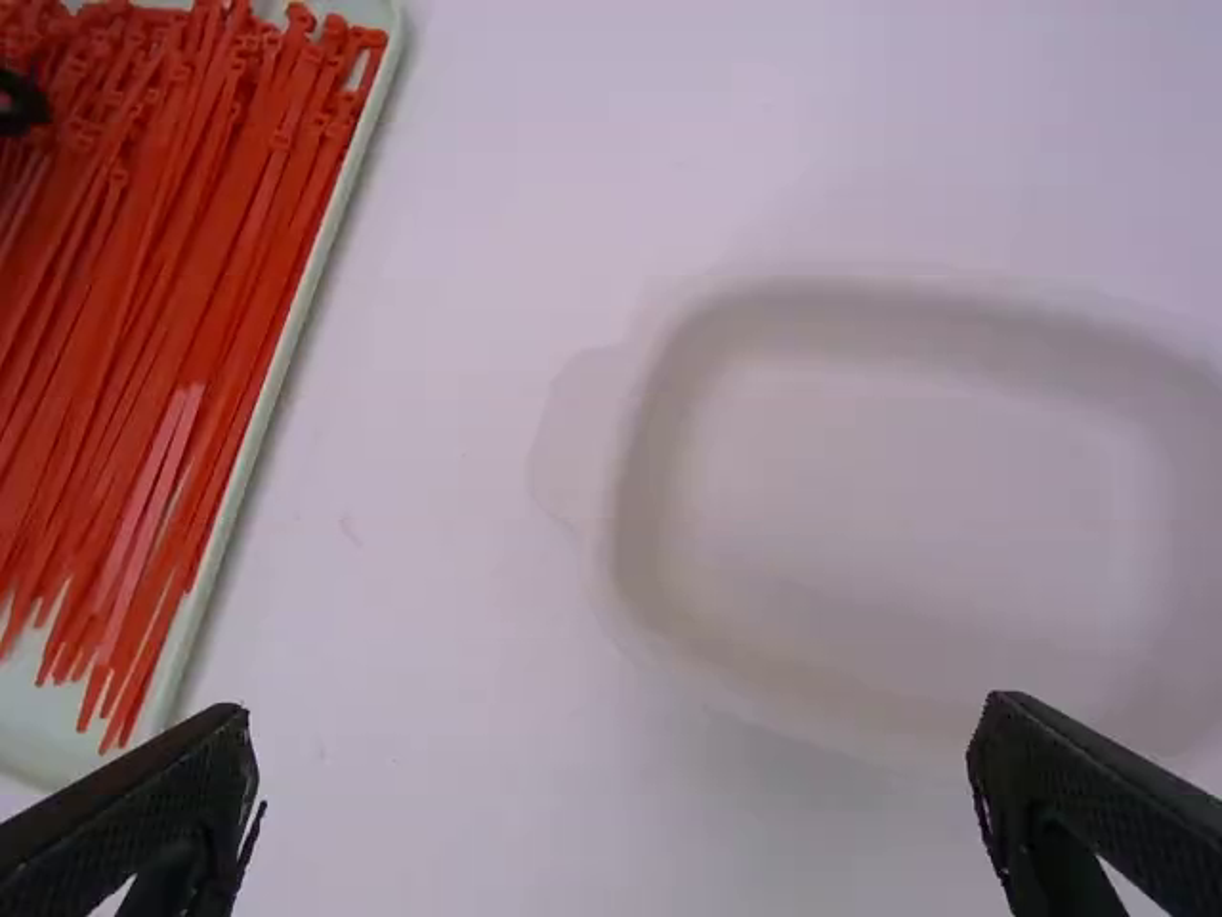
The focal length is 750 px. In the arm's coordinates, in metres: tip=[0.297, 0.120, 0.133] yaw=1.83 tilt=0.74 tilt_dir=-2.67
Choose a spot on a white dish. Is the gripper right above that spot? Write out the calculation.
White dish: pixel (896, 497)
Going straight down, the gripper lands at: (707, 703)
Error right in the picture ≈ 0.064 m
Error up in the picture ≈ 0.066 m
Picture right, in the arm's axes = (cos(yaw), sin(yaw)) = (cos(1.83), sin(1.83)) = (-0.256, 0.967)
Picture up, in the arm's axes = (-sin(yaw), cos(yaw)) = (-0.967, -0.256)
Move = error right * picture right + error up * picture up = 0.064 * (-0.256, 0.967) + 0.066 * (-0.967, -0.256) = (-0.080, 0.045) m
Target = tip + move = (0.297, 0.120) + (-0.080, 0.045) = (0.217, 0.165) m
Length of the move = sqrt((-0.080)^2 + 0.045^2) = 0.092 m
Lined up (within 0.02 m)? 0.092 >= 0.02, so no
